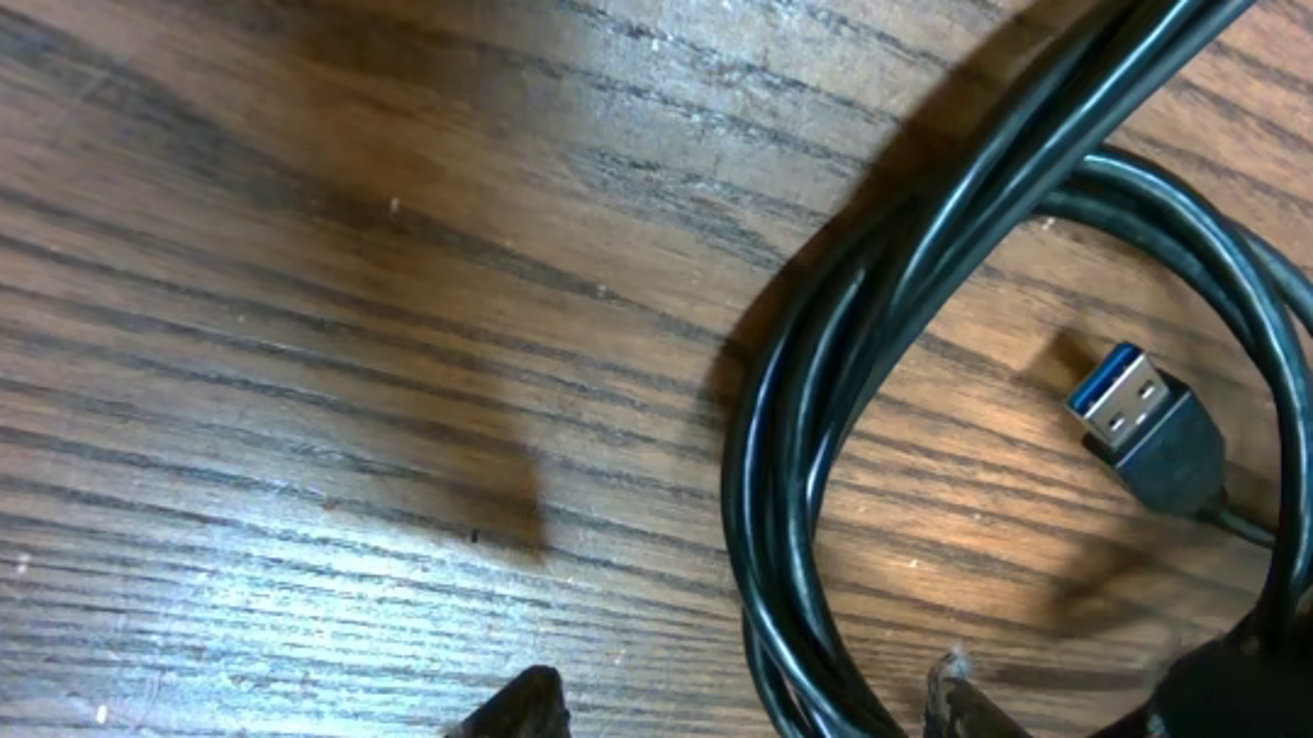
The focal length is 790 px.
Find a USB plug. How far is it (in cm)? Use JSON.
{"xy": [1155, 439], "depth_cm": 11.6}
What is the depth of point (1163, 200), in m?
0.103
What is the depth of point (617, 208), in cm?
9.2
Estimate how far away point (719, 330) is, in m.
0.102
